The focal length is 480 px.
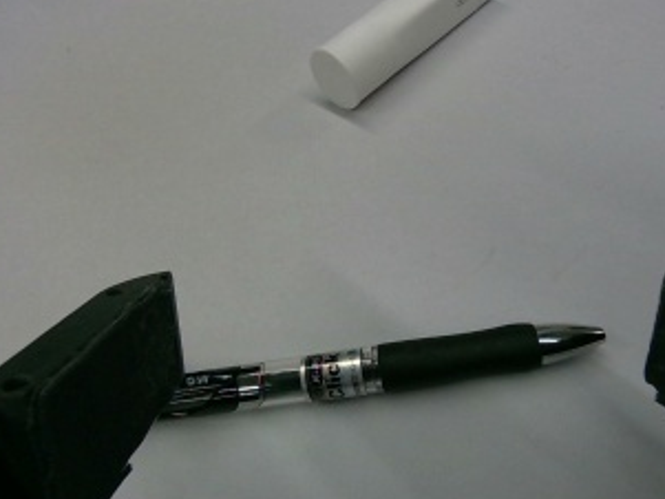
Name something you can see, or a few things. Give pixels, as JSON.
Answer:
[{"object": "black-grip clear ballpoint pen", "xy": [387, 363]}]

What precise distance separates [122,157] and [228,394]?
4.82 inches

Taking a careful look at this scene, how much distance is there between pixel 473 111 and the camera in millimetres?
170

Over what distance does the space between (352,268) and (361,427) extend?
0.154ft

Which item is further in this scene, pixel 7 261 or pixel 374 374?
pixel 7 261

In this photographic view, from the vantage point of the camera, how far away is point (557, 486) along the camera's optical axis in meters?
0.101

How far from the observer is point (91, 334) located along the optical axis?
6.8 cm

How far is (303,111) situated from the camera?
191 mm

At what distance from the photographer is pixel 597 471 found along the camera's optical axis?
0.330 ft

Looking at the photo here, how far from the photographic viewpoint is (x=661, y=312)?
0.076m

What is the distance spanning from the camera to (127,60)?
24.5 centimetres

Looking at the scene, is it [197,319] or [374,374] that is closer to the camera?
[374,374]

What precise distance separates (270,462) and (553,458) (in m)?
0.067

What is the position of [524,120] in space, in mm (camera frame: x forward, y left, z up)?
(162, -67, 45)

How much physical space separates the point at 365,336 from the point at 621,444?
0.066m

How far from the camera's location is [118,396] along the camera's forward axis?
71 mm

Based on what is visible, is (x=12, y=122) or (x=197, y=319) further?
(x=12, y=122)

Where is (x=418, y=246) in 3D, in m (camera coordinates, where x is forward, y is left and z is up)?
(0.144, -0.026, 0.001)
